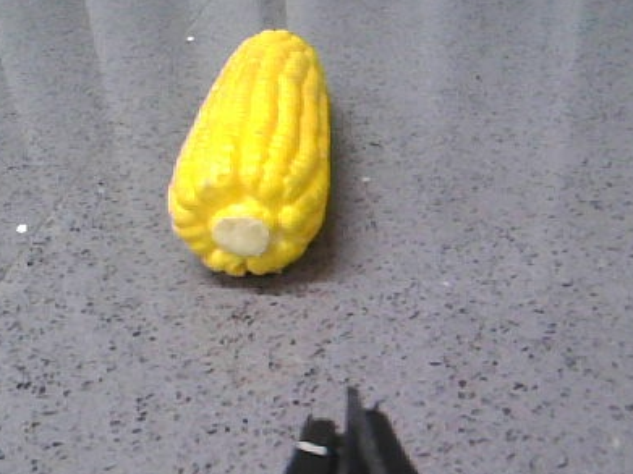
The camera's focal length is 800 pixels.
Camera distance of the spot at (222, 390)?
21.6 centimetres.
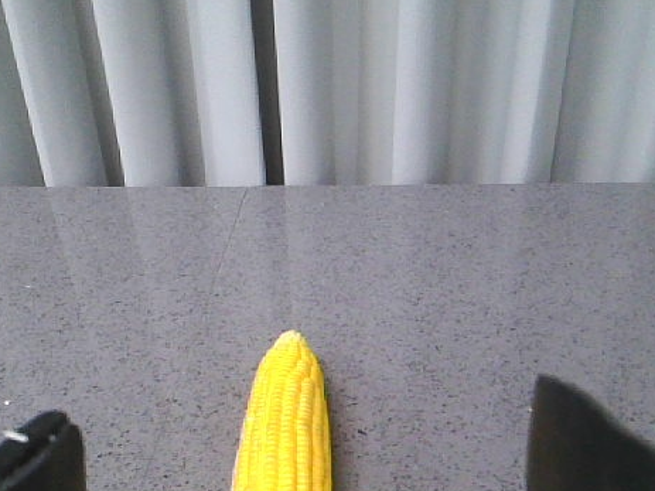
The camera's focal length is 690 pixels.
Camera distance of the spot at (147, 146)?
73.4 centimetres.
